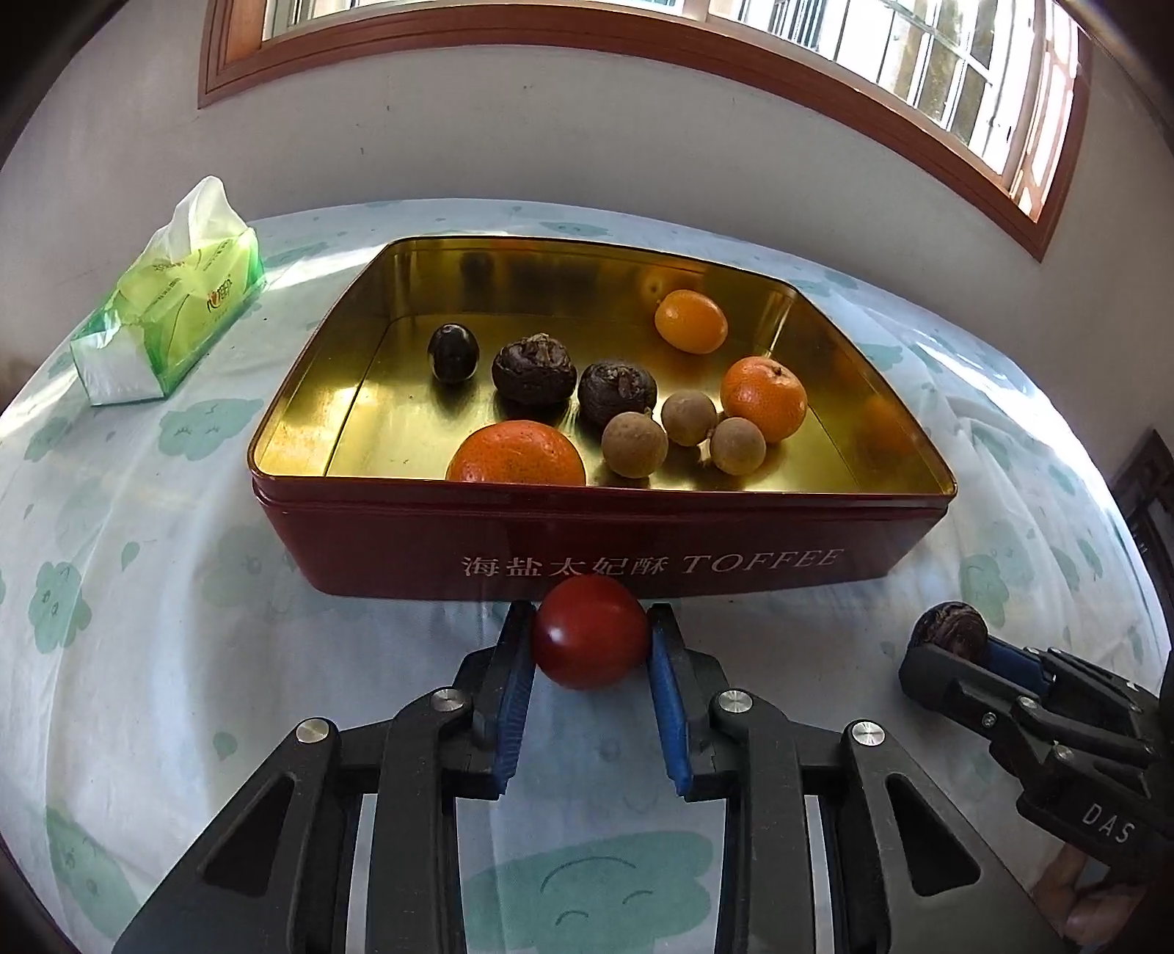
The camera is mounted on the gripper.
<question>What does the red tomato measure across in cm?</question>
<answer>~3 centimeters</answer>
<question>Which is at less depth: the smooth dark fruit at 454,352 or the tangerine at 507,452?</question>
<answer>the tangerine</answer>
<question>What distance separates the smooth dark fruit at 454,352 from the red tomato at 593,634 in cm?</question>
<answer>~14 centimeters</answer>
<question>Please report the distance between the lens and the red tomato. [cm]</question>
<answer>~10 centimeters</answer>
